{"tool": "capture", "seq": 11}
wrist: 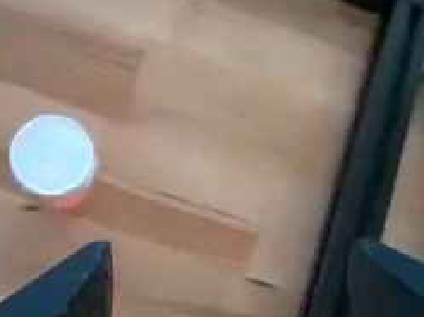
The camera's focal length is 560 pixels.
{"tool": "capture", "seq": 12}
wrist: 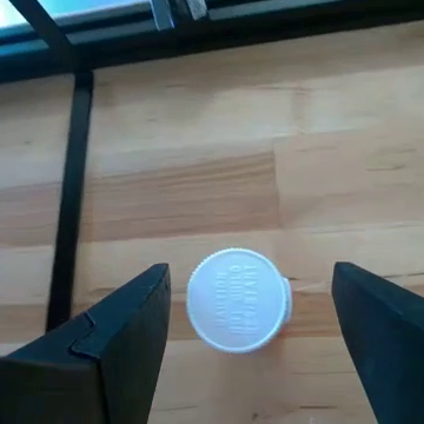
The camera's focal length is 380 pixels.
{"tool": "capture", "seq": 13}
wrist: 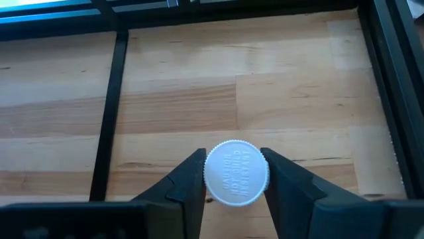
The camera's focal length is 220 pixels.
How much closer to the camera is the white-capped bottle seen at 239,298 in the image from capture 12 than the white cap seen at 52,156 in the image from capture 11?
8.1 cm
